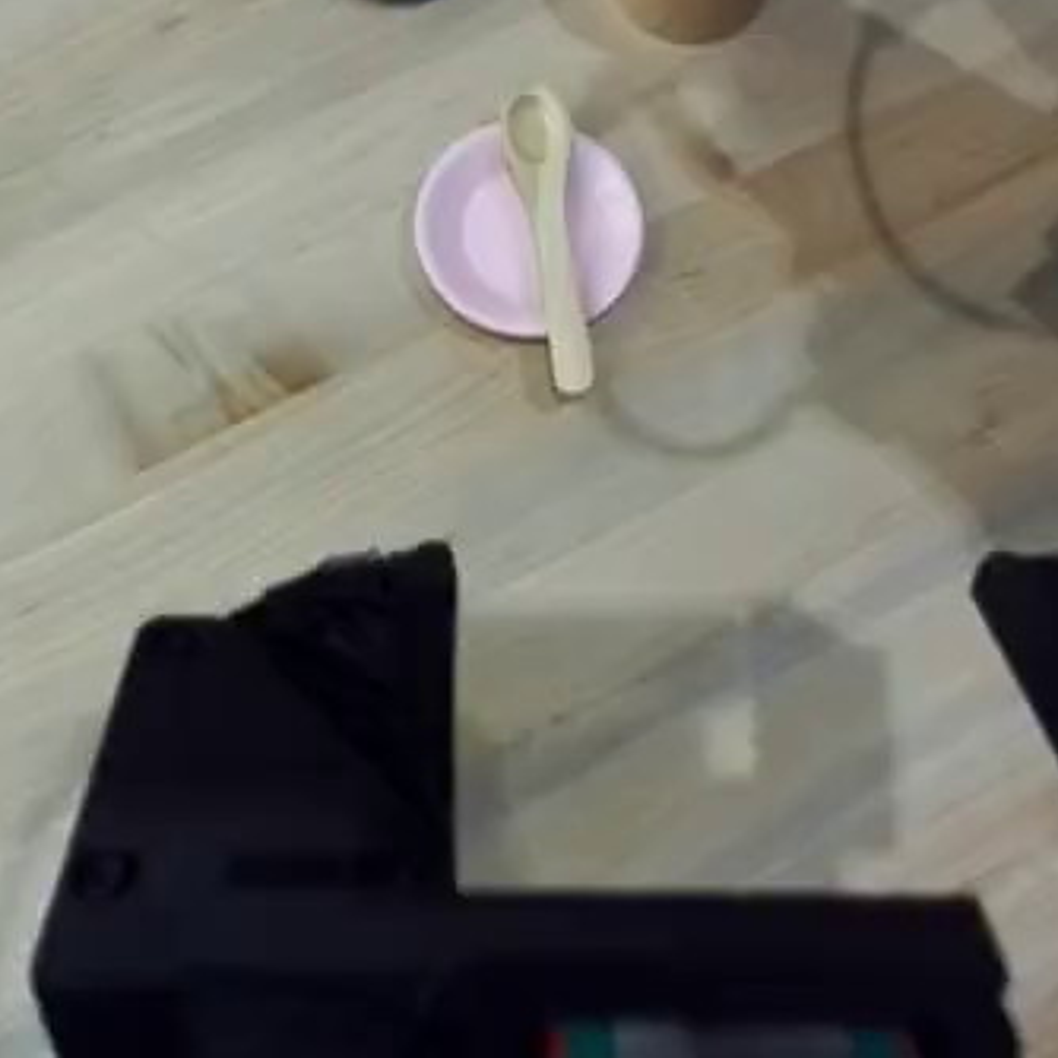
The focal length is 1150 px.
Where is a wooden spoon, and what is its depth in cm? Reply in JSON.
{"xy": [546, 220], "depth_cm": 39.5}
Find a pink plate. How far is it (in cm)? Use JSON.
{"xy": [470, 245], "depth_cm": 40.7}
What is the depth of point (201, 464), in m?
0.395
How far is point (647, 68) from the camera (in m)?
0.426
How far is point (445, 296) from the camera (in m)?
0.397
